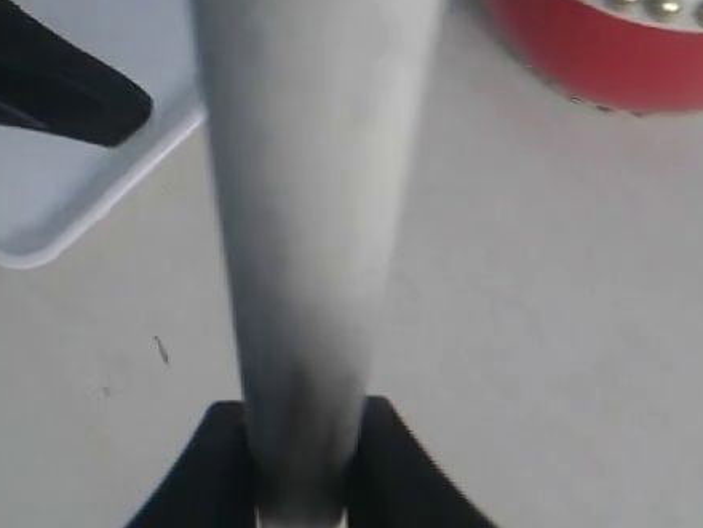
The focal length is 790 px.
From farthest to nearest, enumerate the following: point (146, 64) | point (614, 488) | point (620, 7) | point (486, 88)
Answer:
point (146, 64), point (486, 88), point (614, 488), point (620, 7)

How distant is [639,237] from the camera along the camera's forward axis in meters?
0.32

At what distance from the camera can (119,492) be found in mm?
340

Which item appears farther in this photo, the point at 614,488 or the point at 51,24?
the point at 51,24

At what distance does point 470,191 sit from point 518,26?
77mm

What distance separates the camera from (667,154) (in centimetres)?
31.7

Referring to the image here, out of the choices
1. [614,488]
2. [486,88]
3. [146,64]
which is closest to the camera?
[614,488]

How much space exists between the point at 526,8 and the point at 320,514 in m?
0.20

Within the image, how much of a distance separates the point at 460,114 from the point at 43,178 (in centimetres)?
19.4

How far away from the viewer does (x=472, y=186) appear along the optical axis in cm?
32.8

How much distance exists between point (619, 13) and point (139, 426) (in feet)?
0.81

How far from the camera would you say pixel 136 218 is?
0.35 m

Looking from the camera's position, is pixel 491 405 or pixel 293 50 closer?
pixel 293 50

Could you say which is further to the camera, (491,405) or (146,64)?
(146,64)

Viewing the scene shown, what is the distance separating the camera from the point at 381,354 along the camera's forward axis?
327 mm

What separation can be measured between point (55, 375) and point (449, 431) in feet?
0.58

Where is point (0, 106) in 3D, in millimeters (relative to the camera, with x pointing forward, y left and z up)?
(207, 95, 43)

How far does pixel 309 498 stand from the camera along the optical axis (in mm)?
104

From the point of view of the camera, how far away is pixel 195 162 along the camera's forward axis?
13.76 inches

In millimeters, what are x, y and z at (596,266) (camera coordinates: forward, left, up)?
(317, -95, -1)

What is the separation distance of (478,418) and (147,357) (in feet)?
0.47

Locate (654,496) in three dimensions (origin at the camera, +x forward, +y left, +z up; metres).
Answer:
(0.304, -0.110, -0.085)

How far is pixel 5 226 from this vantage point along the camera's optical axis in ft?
1.19
